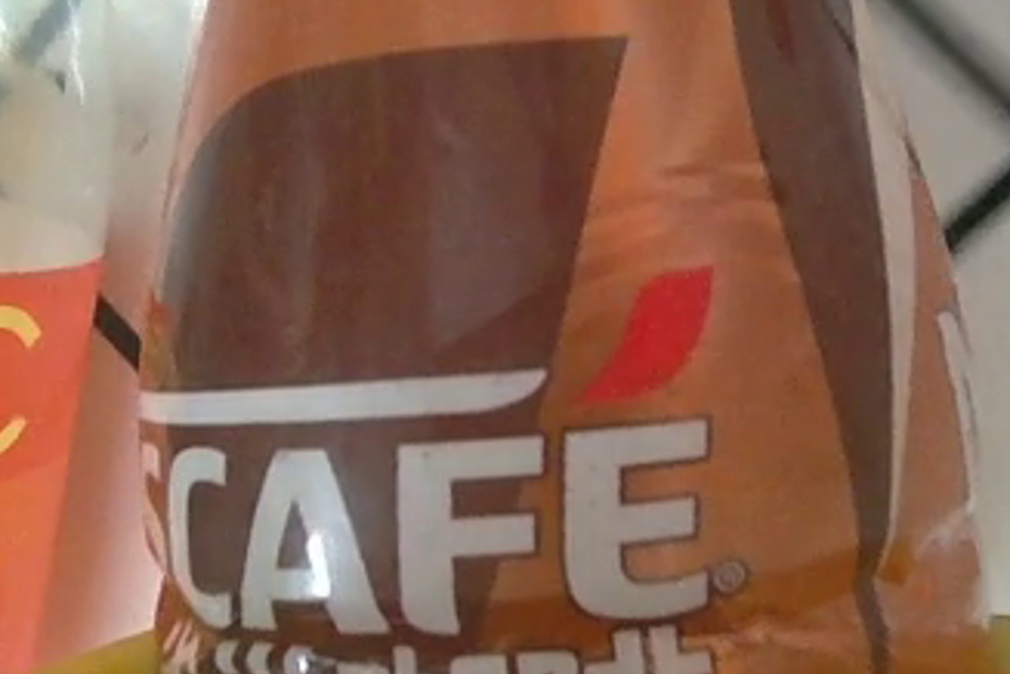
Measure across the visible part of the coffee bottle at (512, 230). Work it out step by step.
Real size ≈ 4.7 cm
Edge pixels: (162, 240), (937, 220)
Apparent size = sqrt((937 - 162)^2 + (240 - 220)^2) = 775 px
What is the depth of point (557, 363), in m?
0.062
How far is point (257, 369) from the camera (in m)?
0.065
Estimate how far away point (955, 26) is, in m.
0.135
